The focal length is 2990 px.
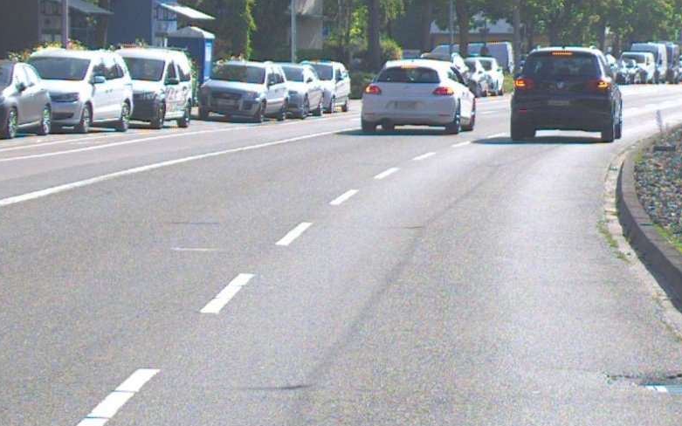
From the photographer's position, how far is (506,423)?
488 inches

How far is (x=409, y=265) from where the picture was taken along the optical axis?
68.9ft

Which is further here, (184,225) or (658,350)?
(184,225)

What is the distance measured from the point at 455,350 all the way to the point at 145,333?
1744 millimetres

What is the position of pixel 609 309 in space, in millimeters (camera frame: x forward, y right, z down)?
(17944, 1613, 577)

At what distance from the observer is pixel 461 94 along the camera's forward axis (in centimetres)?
5422

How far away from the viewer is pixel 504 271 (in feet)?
67.8

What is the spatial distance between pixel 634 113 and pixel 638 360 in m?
36.3

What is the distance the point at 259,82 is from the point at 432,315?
199ft

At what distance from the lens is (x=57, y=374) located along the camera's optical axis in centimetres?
1411

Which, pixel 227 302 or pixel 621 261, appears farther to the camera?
pixel 621 261

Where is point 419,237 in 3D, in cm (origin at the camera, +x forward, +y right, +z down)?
(2400, 63, 20)

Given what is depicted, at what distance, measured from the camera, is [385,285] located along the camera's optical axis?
19.4 metres

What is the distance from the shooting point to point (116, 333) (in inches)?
630

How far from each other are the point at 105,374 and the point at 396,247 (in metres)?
9.02

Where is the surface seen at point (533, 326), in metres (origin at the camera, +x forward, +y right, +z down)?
(16.79, 1.08, 0.63)

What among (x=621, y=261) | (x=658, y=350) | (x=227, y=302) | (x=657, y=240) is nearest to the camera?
(x=658, y=350)

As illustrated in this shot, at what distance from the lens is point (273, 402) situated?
13007 mm

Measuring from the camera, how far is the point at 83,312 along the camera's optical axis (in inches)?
669

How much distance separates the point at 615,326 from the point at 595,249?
6289mm

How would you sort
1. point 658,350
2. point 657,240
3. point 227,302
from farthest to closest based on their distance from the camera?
point 657,240, point 227,302, point 658,350

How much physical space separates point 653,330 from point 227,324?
238 cm
